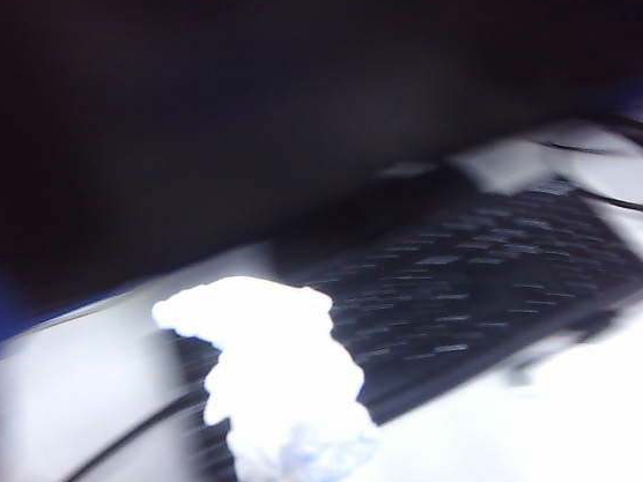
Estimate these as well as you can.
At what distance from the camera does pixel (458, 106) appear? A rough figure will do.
I'd estimate 42 cm.
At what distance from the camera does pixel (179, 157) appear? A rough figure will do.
I'd estimate 35 cm.
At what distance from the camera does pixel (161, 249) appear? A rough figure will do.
I'd estimate 39 cm.
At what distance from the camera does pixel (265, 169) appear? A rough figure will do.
I'd estimate 38 cm.
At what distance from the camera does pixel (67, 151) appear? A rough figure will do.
I'd estimate 32 cm.
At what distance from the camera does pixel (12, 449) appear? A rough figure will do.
I'd estimate 47 cm.
